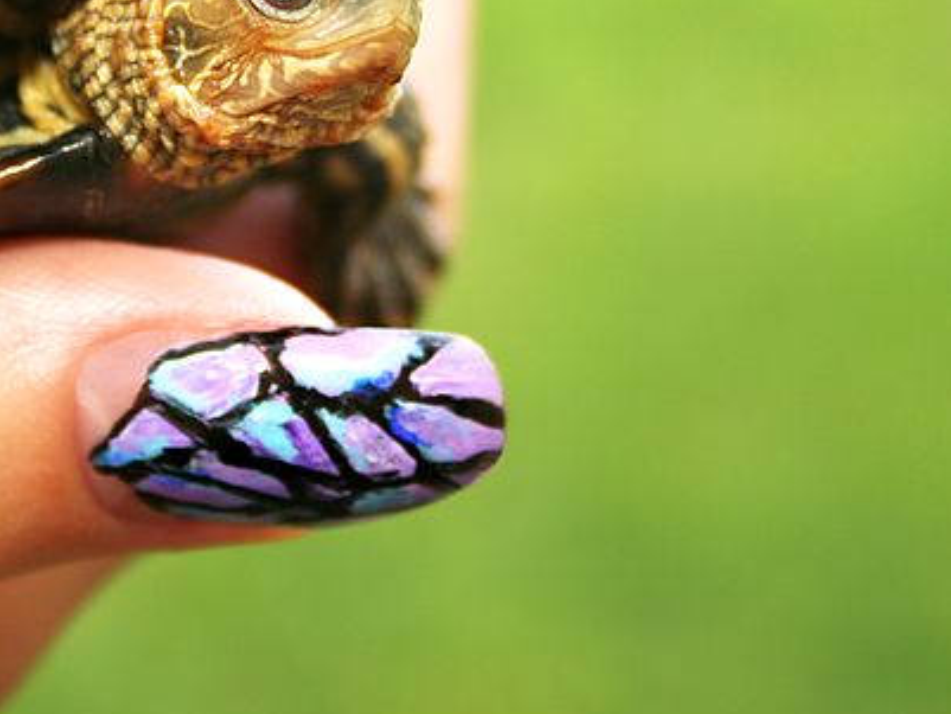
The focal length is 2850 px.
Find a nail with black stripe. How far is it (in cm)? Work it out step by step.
Location: (309, 428)
Endpoints: (91, 456), (503, 409)
Size in pixels = √((503 - 91)² + (456 - 409)²) = 415 px
Physical size ≈ 2.1 cm
Distance from the camera = focal length × physical size / size in pixels = 2850 × 2.1 / 415 = 14.4 cm
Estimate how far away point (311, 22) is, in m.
0.148
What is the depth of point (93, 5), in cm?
15.8
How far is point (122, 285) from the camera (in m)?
0.154
